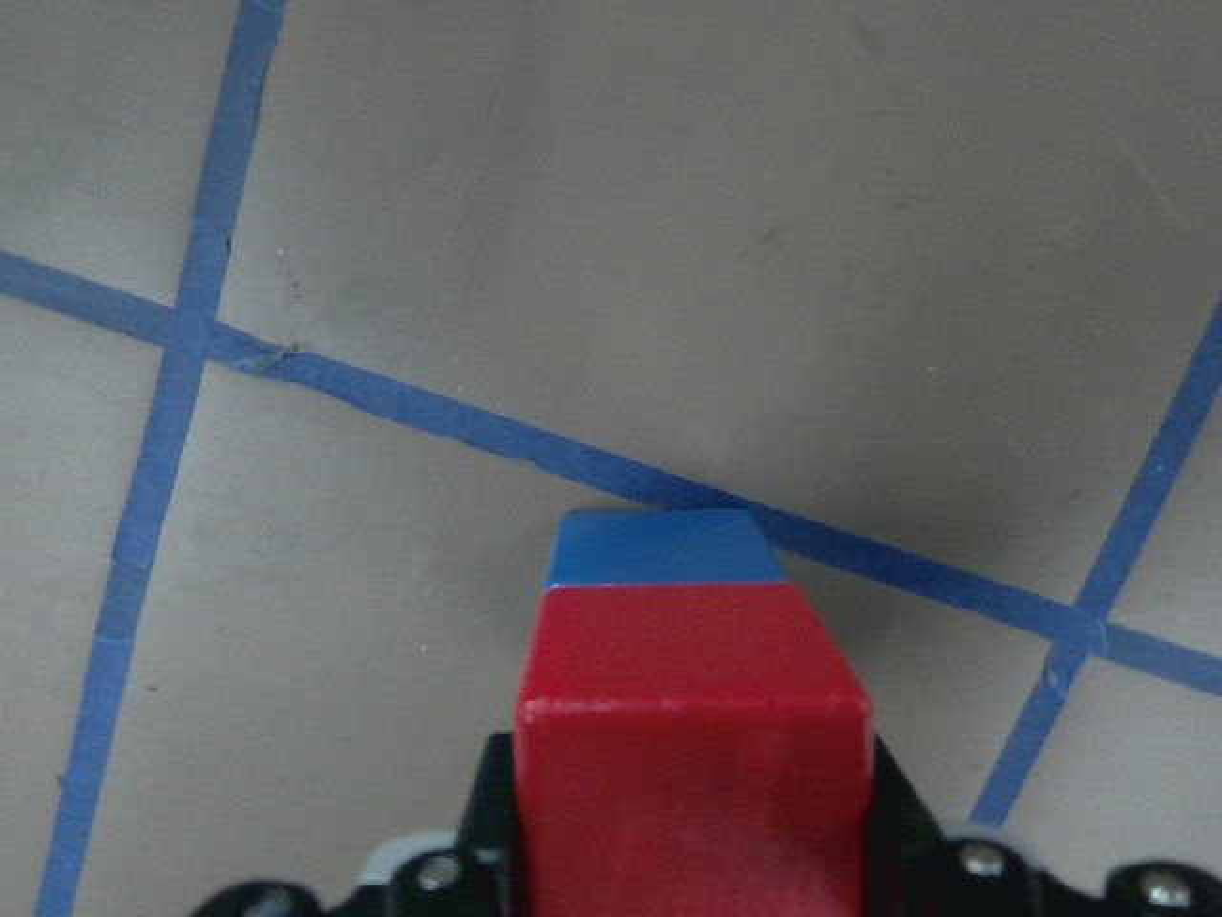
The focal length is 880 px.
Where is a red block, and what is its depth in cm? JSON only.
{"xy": [694, 736], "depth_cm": 12.1}
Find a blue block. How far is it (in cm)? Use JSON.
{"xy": [684, 545], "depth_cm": 19.2}
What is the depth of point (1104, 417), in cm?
21.9
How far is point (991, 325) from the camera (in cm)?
21.4
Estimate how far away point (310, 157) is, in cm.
20.4
